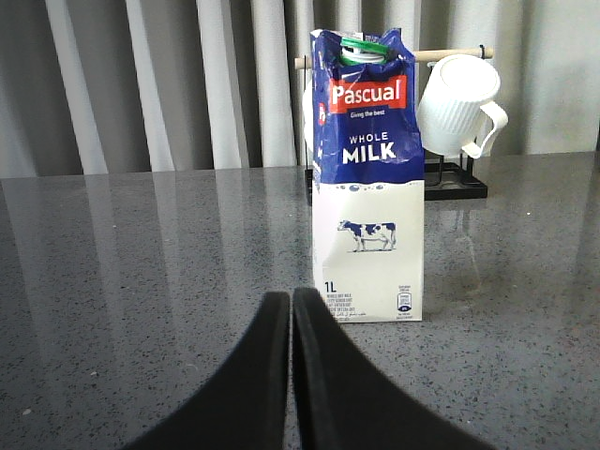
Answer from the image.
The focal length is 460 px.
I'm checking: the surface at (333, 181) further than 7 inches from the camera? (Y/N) Y
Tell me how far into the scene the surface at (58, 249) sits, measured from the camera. roughly 19.1 inches
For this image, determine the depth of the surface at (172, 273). roughly 16.7 inches
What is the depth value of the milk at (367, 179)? roughly 11.4 inches
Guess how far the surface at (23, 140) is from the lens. roughly 30.3 inches
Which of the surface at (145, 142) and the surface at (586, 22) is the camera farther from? the surface at (145, 142)
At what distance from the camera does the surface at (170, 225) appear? roughly 21.3 inches
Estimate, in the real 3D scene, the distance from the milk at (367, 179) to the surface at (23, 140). roughly 27.5 inches
